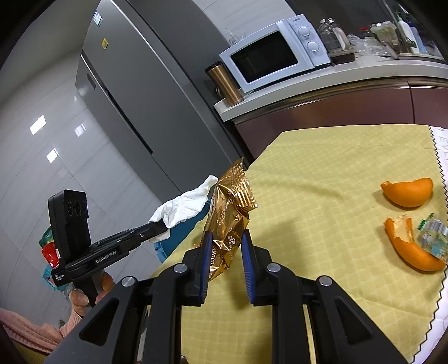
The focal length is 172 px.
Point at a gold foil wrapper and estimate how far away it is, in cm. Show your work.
Position in the image: (231, 207)
Edges: (208, 213), (246, 227)
Size in pixels = √((246 - 208)² + (227 - 213)²) = 40 px
Actual size ≈ 3.1 cm
Distance from the camera = focal length · actual size / size in pixels = 172 · 3.1 / 40 = 13.3 cm
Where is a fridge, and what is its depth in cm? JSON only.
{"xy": [126, 98], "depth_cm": 70.2}
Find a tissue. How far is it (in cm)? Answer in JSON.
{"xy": [185, 206], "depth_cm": 20.7}
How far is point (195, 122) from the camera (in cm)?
64.7
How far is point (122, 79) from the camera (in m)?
0.609
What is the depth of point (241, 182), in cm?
13.4
